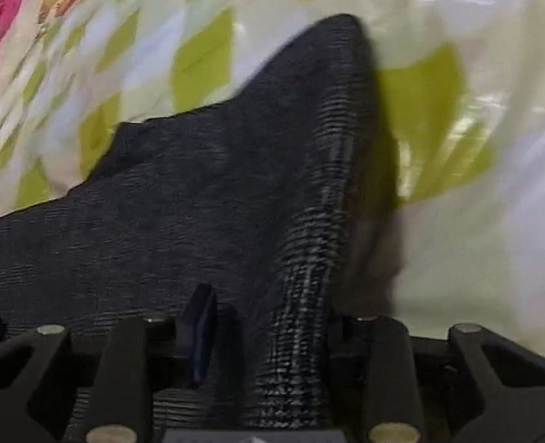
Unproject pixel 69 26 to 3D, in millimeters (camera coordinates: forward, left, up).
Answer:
(543, 261, 249)

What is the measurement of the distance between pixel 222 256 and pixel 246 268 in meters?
0.027

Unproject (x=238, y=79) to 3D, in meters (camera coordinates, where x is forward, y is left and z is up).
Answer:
(0.233, 0.017, 0.071)

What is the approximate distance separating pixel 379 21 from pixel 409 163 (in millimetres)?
70

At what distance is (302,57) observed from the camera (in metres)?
0.179

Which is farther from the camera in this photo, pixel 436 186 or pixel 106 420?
pixel 436 186

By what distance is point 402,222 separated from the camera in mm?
137

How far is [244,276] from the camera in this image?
15.7 centimetres

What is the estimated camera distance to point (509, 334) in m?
0.106

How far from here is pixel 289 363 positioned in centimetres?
9.5

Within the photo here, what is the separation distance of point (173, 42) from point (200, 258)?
179 millimetres

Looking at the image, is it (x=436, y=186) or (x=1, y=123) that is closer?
(x=436, y=186)

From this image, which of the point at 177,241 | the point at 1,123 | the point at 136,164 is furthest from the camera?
the point at 1,123

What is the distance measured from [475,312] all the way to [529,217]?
28 mm

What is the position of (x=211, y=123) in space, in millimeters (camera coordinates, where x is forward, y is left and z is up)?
(216, 28, 45)

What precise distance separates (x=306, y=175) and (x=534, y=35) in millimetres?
90

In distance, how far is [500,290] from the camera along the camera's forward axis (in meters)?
0.112

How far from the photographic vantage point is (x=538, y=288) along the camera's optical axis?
0.343 feet

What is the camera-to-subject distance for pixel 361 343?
93 mm

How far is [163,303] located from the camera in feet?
0.644

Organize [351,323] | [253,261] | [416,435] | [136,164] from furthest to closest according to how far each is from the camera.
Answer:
[136,164], [253,261], [351,323], [416,435]

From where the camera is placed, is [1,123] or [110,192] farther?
[1,123]

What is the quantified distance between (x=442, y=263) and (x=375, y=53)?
0.290ft
